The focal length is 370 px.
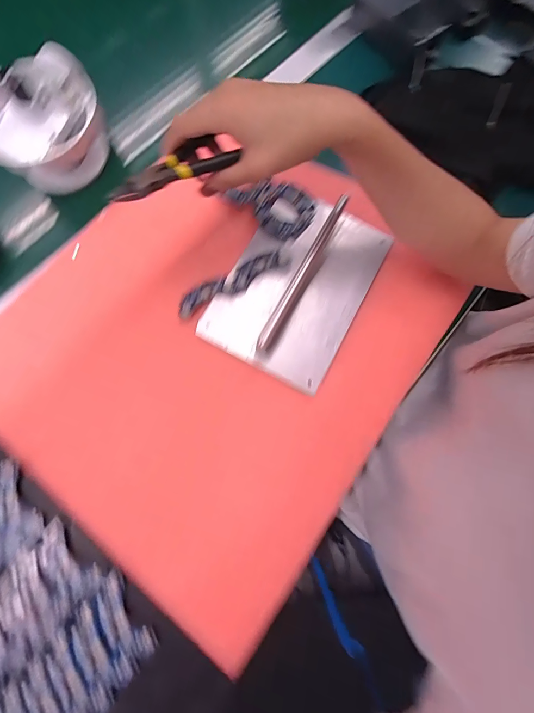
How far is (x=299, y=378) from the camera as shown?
39.2cm

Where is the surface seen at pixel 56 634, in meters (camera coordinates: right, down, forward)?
(-0.175, 0.227, 0.354)

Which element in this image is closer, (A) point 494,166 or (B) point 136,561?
(B) point 136,561

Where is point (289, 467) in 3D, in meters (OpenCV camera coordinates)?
(0.026, 0.119, 0.440)

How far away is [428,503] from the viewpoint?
1.115 ft

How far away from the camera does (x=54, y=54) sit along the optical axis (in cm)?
34.4

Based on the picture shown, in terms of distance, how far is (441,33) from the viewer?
1.411 feet

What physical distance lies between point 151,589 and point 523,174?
2.016 ft

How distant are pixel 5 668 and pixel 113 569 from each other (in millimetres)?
106

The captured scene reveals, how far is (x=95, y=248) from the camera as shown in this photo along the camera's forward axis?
1.330 feet

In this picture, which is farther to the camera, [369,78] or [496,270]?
[369,78]

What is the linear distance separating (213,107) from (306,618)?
26.67 inches

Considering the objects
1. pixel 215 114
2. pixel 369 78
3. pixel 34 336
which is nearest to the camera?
pixel 215 114

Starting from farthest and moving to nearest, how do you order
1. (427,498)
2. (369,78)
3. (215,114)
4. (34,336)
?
(369,78), (34,336), (427,498), (215,114)

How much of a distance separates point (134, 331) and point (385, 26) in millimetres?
487

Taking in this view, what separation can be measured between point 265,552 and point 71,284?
0.35 meters

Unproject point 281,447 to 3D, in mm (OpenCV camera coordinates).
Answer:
(17, 99, 445)

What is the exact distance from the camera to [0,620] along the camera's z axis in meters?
0.36

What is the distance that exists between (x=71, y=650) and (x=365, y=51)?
0.70 metres

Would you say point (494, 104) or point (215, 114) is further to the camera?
point (494, 104)

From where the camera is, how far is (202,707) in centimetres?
49.9

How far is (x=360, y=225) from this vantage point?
0.41 m

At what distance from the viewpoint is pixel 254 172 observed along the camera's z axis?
0.28 m
